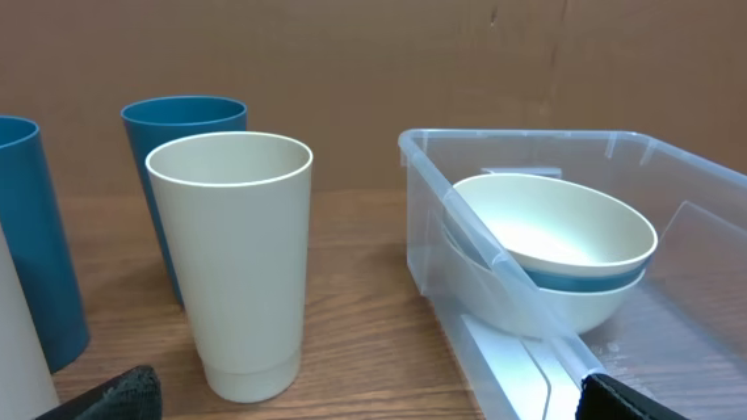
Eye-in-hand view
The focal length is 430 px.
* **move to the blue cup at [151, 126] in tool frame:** left: 150mm, up: 13mm, forward: 220mm
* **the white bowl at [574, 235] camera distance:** 411mm
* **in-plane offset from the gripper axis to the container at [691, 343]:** right: 276mm, down: 172mm
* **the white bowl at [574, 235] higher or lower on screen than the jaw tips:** higher
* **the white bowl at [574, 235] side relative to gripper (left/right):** right
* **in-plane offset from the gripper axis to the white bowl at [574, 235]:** right: 194mm, down: 107mm
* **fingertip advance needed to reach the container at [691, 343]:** 219mm
